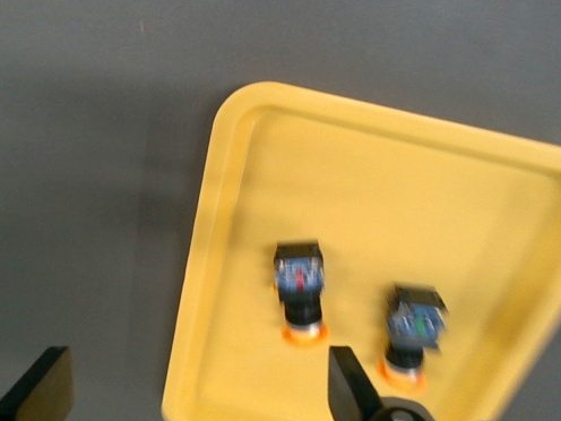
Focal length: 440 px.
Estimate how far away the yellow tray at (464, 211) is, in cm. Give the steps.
Physical span ≈ 26.9 cm
Edges: (189, 254), (550, 335)
Span in the image = √((550 − 189)² + (335 − 254)²) = 370 px
Distance = focal length × physical span / span in the image = 440 × 26.9 / 370 = 32.0 cm
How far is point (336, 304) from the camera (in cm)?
36.3
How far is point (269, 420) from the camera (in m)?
0.422
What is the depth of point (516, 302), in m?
0.326
